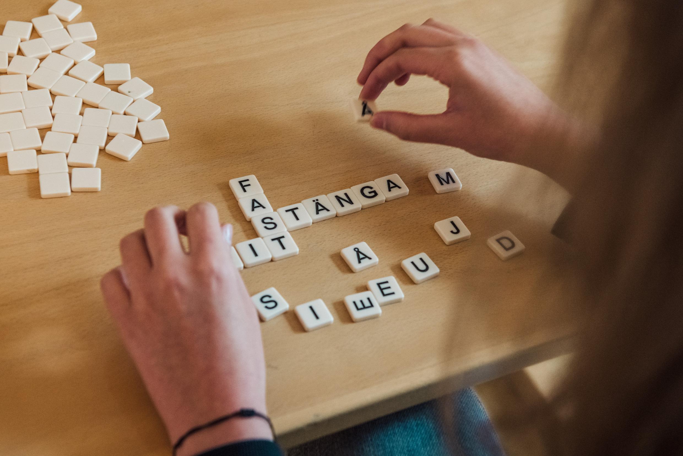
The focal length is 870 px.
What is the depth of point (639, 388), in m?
0.357
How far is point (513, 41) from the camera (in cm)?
62.6
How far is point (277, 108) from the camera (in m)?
0.558
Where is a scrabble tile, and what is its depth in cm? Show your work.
Location: (420, 268)
Opposite edges: (401, 263), (438, 272)
Span in pixels = √((438 - 401)² + (272 - 263)²) = 38 px
Physical span ≈ 2.1 cm
Depth = focal length · physical span / span in pixels = 870 · 2.1 / 38 = 48.1 cm
